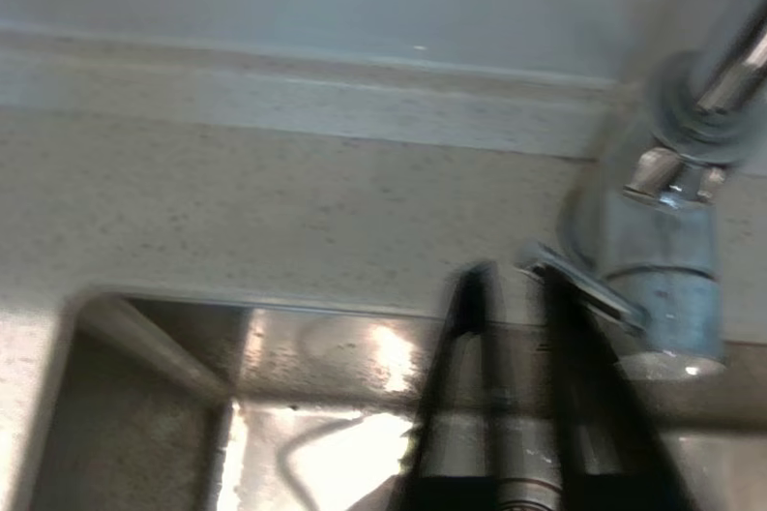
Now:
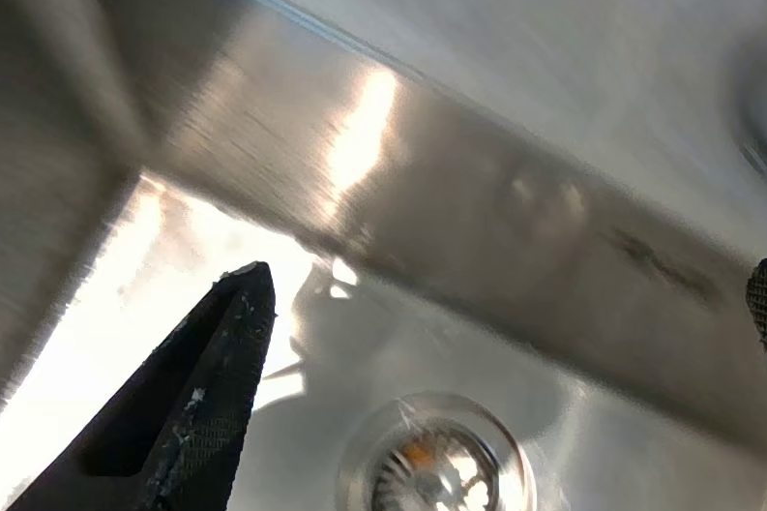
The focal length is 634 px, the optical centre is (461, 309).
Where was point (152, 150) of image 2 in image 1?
[229, 388]
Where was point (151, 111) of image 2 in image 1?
[220, 370]
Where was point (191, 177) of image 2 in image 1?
[261, 393]
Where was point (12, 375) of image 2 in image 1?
out of view
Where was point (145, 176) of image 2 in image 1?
[233, 405]
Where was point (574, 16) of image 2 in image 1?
[441, 236]
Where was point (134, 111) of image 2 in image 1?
[210, 373]
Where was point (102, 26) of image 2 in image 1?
[176, 343]
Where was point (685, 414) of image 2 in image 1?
[697, 420]
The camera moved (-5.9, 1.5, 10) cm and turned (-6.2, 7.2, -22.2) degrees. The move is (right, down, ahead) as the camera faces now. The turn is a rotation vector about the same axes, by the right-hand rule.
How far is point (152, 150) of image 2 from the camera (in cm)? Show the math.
Match in image 1: (229, 388)
Lens distortion: small
Without the rotation = (229, 388) rotated by (6.2, -7.2, 22.2) degrees = (135, 209)
Disparity in y = 209 − 150 = 59 px
Pixels from centre = 209 − 309 = -100 px
Depth = (focal length × move down − pixels from centre × move ahead) / disparity = (634 × 1.5 − (-100) × 10) / 59 = (951 − (-1000)) / 59 = 1951 / 59 = 33.1 cm
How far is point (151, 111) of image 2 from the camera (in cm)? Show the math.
Match in image 1: (220, 370)
Lens distortion: small
Without the rotation = (220, 370) rotated by (6.2, -7.2, 22.2) degrees = (132, 187)
Disparity in y = 187 − 111 = 76 px
Pixels from centre = 187 − 309 = -122 px
Depth = (focal length × move down − pixels from centre × move ahead) / disparity = (634 × 1.5 − (-122) × 10) / 76 = (951 − (-1220)) / 76 = 2171 / 76 = 28.6 cm
